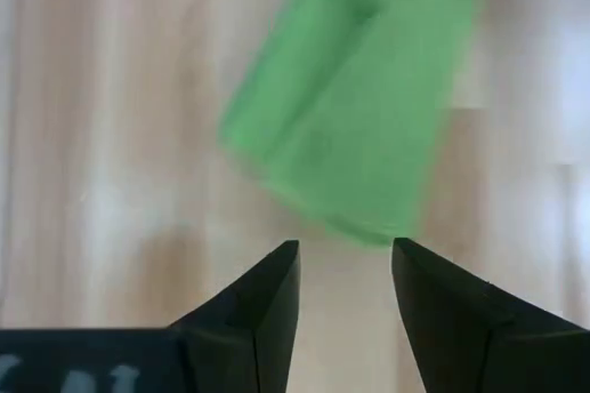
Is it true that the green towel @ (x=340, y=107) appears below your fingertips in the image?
No.
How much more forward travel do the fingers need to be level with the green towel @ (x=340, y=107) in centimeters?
Roughly 7.4 cm.
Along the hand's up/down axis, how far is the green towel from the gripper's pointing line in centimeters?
Up 3.3 cm.
